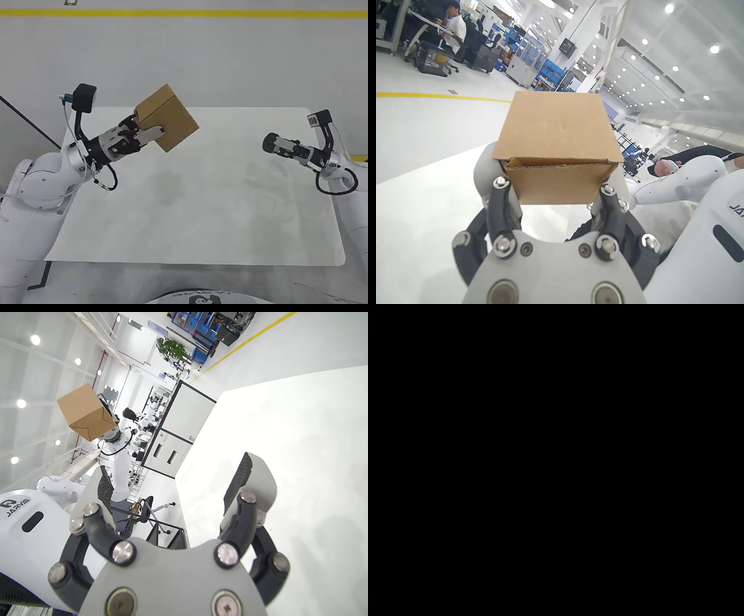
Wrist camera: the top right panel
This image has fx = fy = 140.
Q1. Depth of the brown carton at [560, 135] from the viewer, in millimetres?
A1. About 100 mm

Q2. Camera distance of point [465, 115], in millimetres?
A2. About 1954 mm

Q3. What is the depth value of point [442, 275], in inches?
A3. About 11.7 in

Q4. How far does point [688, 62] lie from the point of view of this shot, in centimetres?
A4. About 457.1 cm

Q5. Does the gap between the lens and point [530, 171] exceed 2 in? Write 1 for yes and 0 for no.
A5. 1

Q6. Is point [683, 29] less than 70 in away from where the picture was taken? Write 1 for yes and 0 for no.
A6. 0

